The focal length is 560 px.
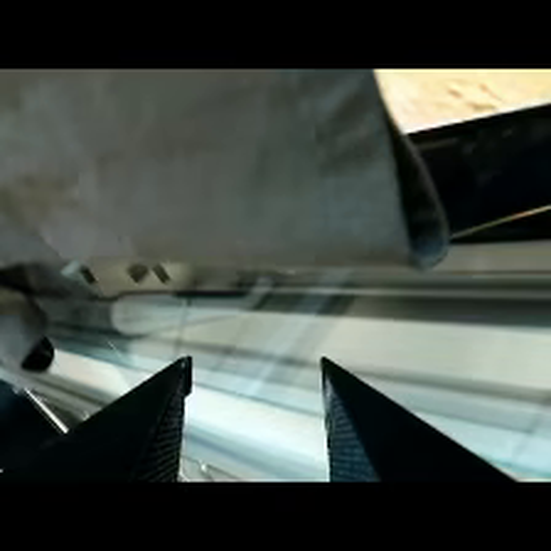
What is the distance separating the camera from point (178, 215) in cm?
21.5

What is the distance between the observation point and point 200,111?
0.569ft

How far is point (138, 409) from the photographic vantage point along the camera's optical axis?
5.03 inches

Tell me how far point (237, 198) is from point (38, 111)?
0.315 ft

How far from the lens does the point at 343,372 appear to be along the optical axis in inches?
5.95

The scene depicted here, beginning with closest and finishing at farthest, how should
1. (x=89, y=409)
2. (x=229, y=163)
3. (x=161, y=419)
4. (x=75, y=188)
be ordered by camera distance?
(x=161, y=419)
(x=229, y=163)
(x=75, y=188)
(x=89, y=409)

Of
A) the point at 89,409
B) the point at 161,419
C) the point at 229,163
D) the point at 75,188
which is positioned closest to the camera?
the point at 161,419

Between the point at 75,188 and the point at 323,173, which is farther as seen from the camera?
the point at 75,188

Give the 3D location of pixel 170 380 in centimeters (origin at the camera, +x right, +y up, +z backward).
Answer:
(-1.8, -1.9, -14.6)

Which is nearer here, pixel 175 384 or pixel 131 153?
pixel 175 384

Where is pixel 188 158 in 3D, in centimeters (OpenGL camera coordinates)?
(-1.8, 5.0, -19.1)

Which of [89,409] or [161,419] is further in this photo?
[89,409]

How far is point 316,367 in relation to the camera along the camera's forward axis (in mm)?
258

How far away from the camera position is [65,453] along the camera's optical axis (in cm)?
10.7

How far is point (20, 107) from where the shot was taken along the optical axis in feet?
0.75

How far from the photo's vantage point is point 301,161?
16.2 cm

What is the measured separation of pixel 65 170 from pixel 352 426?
177 mm

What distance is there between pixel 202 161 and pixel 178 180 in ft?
0.06

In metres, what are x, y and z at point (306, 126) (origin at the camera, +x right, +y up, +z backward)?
(0.018, 0.049, -0.154)

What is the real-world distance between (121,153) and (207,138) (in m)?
0.05

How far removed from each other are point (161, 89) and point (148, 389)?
0.316 feet

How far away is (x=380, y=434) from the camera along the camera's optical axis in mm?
115

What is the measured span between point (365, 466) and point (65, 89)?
16.8 cm
